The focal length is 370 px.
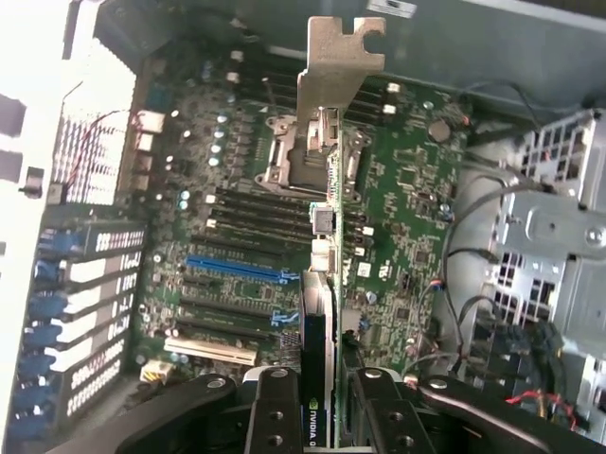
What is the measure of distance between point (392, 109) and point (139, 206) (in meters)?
0.250

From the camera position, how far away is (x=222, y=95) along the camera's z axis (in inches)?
13.90

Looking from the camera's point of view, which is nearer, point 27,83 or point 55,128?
point 55,128

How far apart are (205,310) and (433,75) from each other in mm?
304

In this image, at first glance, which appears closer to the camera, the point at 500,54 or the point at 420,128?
the point at 500,54

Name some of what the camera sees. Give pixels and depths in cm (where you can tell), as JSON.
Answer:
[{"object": "silvery bracket", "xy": [333, 77]}, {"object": "gpu", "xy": [320, 332], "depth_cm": 12.7}, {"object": "processor socket", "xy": [285, 160], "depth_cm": 35.2}]

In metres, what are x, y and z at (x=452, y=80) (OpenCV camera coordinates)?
(0.137, -0.138, 0.339)

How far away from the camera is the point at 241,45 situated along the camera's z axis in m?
0.344

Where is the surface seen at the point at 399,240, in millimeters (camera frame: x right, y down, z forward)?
(94, 9, 363)

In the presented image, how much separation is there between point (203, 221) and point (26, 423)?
197mm

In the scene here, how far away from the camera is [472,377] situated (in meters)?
0.312

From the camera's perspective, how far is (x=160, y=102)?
34.6cm

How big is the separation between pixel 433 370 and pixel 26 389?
0.334 m

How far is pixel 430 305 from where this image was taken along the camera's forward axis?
365 mm

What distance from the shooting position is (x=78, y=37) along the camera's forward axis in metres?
0.218

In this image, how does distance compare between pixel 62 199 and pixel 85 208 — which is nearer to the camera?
pixel 62 199

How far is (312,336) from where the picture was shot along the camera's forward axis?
0.127 metres

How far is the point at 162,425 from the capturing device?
0.263ft
